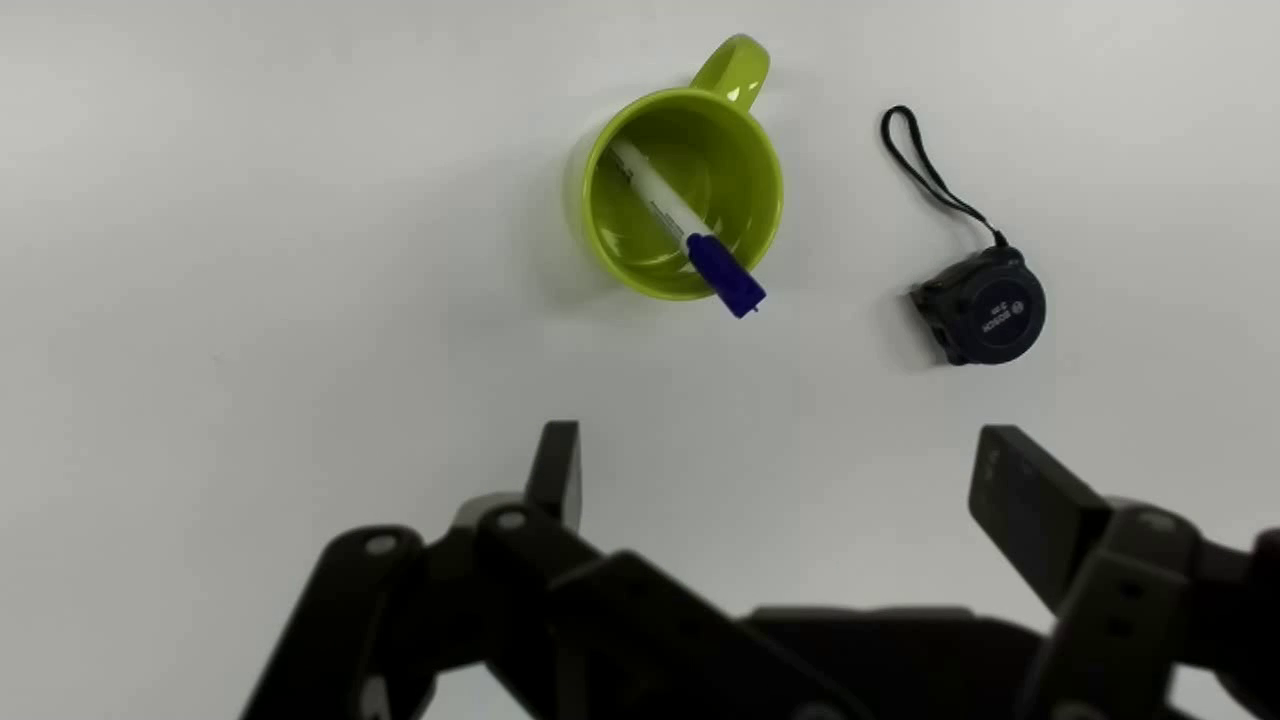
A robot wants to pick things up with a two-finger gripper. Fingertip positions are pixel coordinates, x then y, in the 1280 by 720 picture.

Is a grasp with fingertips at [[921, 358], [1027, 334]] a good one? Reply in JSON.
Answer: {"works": true}

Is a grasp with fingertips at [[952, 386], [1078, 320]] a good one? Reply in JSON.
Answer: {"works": false, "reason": "slips"}

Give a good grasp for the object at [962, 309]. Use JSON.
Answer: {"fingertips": [[931, 363], [1011, 235]]}

